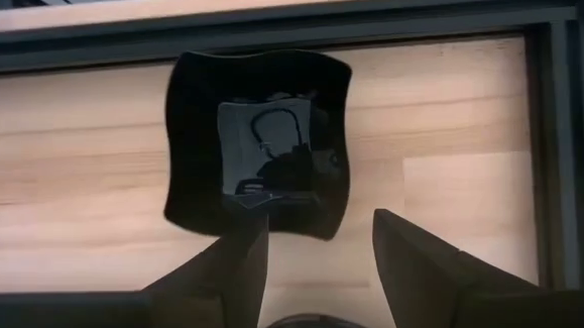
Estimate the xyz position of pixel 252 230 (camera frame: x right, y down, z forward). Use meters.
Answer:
(-0.010, 0.017, 0.085)

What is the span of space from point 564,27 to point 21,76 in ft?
1.017

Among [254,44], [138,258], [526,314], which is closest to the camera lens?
[526,314]

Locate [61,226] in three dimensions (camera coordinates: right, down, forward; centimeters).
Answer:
(-14.5, 3.9, 20.3)

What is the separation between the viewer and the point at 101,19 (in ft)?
0.646

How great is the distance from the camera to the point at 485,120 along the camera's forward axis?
0.181m

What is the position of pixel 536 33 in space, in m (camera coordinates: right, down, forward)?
(0.132, -0.070, 0.175)

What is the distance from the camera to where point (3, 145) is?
206 millimetres

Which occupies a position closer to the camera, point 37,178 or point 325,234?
point 325,234

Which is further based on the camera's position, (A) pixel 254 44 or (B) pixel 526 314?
(A) pixel 254 44

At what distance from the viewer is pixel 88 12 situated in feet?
0.655

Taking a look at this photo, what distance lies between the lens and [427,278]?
0.235 ft

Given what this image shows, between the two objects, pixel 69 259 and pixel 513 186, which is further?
pixel 69 259

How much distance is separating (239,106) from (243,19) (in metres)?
0.047

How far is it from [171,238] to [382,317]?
132 millimetres

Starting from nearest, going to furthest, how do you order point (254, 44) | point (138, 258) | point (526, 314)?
point (526, 314) → point (254, 44) → point (138, 258)

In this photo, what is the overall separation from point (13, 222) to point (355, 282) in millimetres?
216

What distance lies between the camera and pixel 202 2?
196 mm

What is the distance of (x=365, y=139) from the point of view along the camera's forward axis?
0.188m

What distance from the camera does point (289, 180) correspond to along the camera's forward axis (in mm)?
182

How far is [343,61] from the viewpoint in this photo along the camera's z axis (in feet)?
0.620

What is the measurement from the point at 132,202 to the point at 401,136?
165 mm

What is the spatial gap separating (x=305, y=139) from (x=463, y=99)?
92mm
